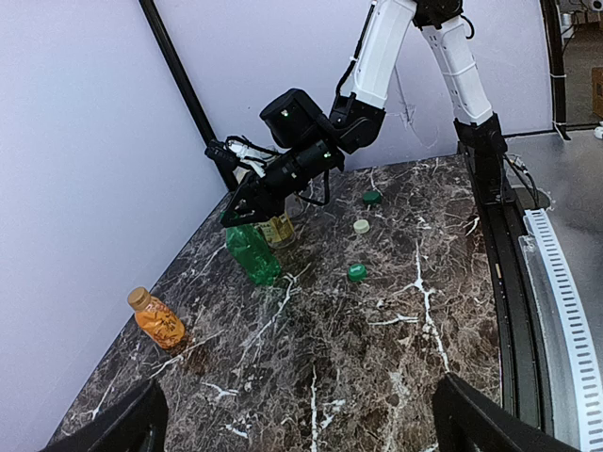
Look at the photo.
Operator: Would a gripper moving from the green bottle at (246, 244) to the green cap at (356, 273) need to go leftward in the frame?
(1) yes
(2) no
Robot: 2
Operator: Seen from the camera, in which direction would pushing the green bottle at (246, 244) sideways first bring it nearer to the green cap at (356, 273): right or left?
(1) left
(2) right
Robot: 2
